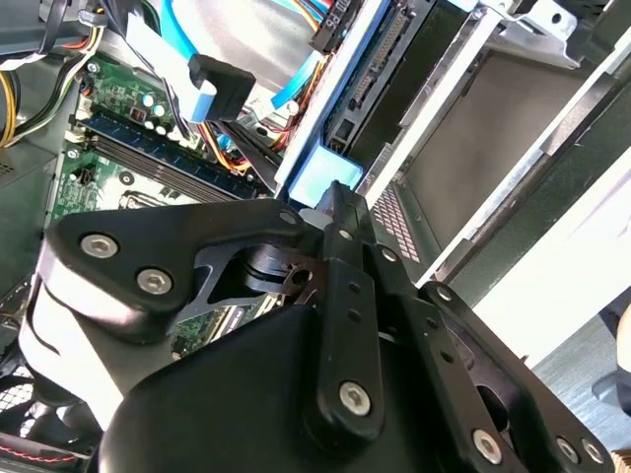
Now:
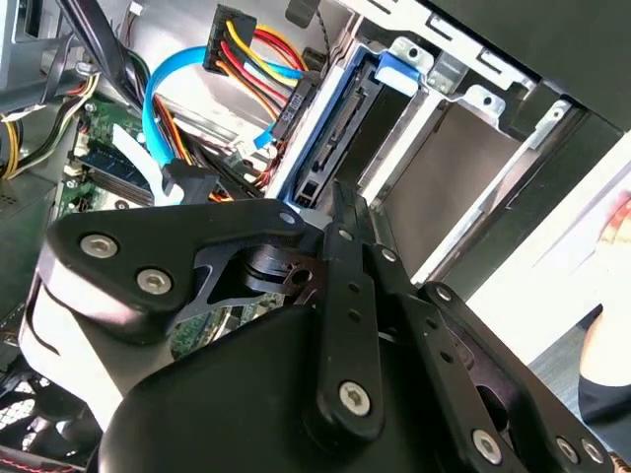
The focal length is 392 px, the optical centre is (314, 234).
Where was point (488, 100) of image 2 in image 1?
[557, 17]
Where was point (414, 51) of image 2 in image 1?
out of view
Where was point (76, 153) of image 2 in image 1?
[78, 116]
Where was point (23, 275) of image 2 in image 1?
[20, 254]
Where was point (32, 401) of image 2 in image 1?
[30, 386]
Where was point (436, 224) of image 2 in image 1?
[473, 184]
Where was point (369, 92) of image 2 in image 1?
[417, 11]
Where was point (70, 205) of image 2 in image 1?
[71, 176]
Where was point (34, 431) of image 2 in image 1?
[32, 417]
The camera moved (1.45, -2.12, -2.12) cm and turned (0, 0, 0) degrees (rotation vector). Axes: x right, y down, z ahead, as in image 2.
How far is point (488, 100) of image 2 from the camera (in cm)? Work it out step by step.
In image 1: (557, 17)
Lens distortion: small
Without the rotation = (557, 17) rotated by (0, 0, 0) degrees = (557, 17)
Disparity in y = 17 - 100 = -83 px
Pixels from centre = 17 - 234 = -217 px
Depth = (focal length · move down - pixels from centre · move ahead) / disparity = (392 · (-2.12) - (-217) · (-2.12)) / (-83) = (-831.04 - 460.04) / (-83) = -1291.08 / (-83) = 15.6 cm
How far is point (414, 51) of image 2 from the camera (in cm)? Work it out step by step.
In image 1: out of view, so can't triangulate
Depth ≈ 14.6 cm
